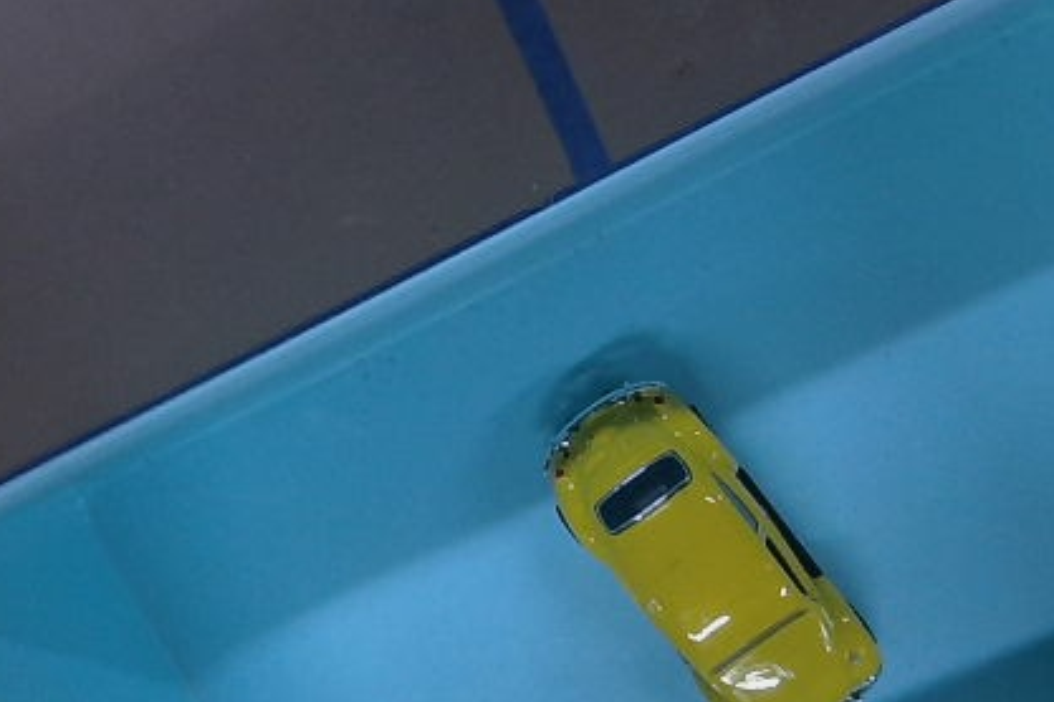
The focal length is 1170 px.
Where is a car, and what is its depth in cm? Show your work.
Pixel: (658, 501)
Edge pixels: (646, 615), (774, 511)
Size in pixels = sqrt((774 - 646)^2 + (615 - 511)^2) = 165 px
Physical size: about 4.5 cm
Depth = focal length * physical size / size in pixels = 1170 * 4.5 / 165 = 31.9 cm
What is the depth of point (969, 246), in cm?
30.8
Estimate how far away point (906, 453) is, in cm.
32.3
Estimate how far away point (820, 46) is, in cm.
30.0
